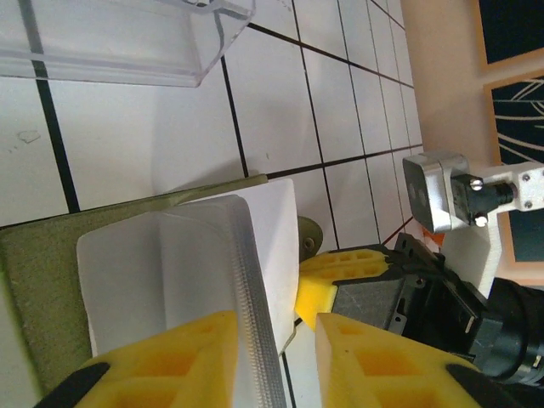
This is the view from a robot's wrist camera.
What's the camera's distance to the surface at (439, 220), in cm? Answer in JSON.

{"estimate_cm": 18.0}

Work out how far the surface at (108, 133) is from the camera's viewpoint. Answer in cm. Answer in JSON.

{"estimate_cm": 13.5}

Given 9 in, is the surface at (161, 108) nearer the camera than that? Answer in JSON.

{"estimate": true}

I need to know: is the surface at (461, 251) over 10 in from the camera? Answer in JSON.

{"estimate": false}

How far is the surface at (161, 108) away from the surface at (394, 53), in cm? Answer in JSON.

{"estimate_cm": 46.4}

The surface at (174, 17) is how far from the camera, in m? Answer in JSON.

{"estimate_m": 0.167}

